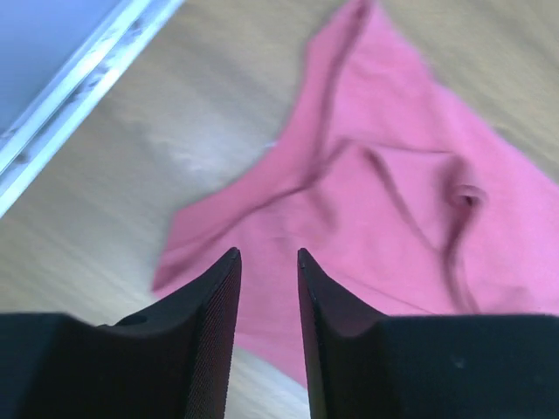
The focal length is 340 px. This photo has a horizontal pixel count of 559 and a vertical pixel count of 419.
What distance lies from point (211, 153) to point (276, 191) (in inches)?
2.02

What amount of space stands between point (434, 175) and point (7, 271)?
0.302m

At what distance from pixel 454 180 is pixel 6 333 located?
277 millimetres

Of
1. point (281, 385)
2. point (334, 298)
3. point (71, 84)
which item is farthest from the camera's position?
point (281, 385)

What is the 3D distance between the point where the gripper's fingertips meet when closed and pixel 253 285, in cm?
9.9

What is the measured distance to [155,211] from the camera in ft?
0.751

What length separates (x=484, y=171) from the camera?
26.3 cm

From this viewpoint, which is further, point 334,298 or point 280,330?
point 280,330

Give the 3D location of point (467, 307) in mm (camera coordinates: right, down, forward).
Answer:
(146, 74, 267)

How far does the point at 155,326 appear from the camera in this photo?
6.7 centimetres

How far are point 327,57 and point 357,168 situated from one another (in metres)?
0.080

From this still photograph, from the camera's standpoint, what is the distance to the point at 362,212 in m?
0.250

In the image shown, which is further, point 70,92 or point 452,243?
point 452,243

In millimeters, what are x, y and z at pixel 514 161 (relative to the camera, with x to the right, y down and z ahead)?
(182, -41, 266)

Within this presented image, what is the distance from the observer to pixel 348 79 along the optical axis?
240 mm

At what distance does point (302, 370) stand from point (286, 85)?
0.673 feet

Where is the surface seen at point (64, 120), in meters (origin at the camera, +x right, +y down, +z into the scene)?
(-0.140, -0.060, 0.218)

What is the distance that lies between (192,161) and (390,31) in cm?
16.5

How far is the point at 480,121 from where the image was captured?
25.9 cm

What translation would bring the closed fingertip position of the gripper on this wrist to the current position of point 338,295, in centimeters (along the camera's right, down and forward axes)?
(2.2, 0.3, -5.7)

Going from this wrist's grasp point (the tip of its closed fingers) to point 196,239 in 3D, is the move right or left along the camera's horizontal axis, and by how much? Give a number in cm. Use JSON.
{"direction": "left", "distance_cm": 5.2}

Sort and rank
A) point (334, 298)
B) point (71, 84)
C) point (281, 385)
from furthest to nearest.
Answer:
point (281, 385) > point (71, 84) > point (334, 298)

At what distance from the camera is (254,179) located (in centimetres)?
23.7

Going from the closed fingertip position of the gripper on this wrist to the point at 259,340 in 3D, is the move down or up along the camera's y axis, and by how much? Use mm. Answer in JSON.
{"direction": "down", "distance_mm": 73}

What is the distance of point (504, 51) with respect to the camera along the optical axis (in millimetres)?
260

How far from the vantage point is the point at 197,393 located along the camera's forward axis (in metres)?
0.071
